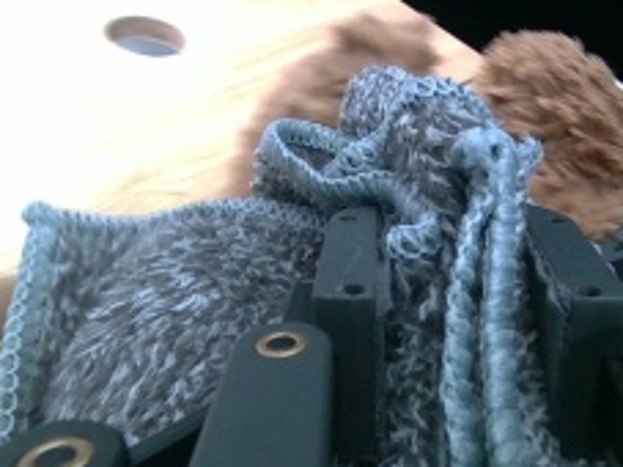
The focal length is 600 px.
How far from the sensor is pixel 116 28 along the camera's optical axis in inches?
16.12

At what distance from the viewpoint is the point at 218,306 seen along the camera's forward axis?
113 millimetres

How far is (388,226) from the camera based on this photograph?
4.18 inches

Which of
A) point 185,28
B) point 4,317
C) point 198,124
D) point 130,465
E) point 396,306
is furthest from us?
point 185,28

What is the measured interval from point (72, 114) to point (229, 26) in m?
0.15

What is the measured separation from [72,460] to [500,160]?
74 mm

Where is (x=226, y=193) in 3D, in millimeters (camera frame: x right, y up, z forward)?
(-42, 20, 320)

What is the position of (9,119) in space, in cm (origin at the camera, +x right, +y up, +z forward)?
(-14.7, 5.6, 32.7)

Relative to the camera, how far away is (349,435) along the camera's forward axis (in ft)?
0.27

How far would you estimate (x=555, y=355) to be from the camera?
0.08 m

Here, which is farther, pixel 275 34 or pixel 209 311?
pixel 275 34

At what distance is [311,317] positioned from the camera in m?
0.09

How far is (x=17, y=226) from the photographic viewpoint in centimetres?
28.0

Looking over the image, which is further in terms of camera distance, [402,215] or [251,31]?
[251,31]

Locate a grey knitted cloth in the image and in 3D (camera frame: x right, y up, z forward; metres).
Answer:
[432, 292], at (0.020, -0.010, 0.095)

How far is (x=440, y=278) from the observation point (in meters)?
0.10

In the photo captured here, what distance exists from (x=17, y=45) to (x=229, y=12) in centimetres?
14.8
